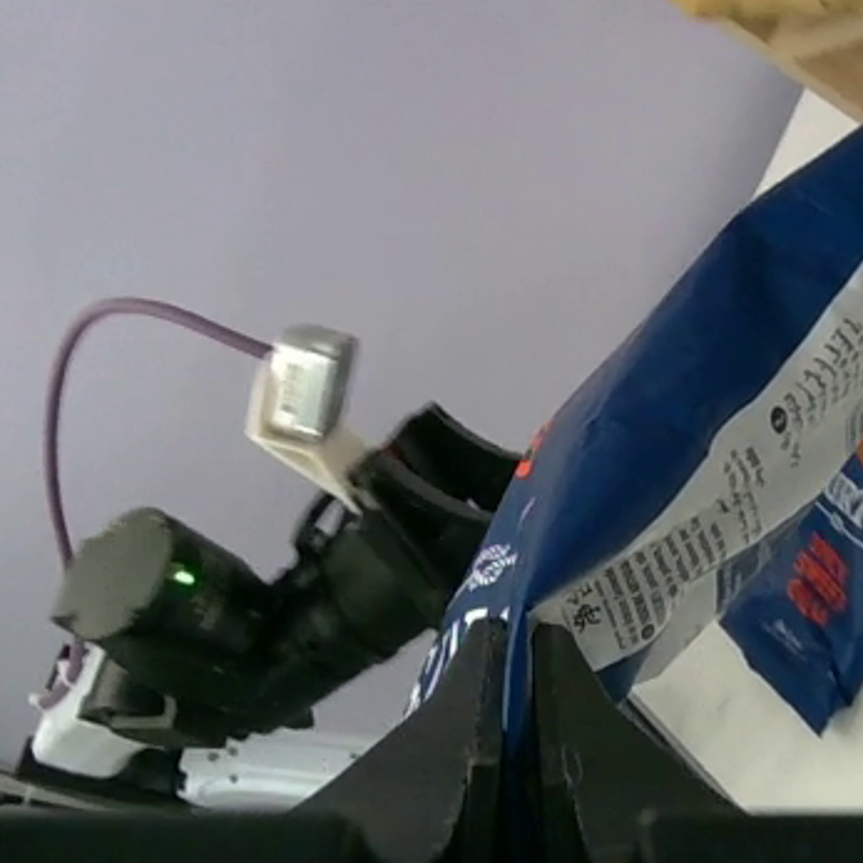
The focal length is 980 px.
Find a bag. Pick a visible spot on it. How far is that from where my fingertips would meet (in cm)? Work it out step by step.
Where the fingertips would meet: at (520, 637), depth ~ 14.9 cm
Bag: at (652, 498), depth ~ 14.4 cm
Ahead = object depth - fingertip depth = 14.4 - 14.9 = -0.5 cm
Right of the fingertips ~ 2.0 cm
Down from the fingertips ~ -2.1 cm
Distance = sqrt(ahead**2 + right**2 + down**2) = sqrt((-0.5)**2 + 2.0**2 + (-2.1)**2) = 2.9 cm
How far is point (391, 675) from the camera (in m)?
0.93
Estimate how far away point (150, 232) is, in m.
0.77
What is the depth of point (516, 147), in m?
0.83
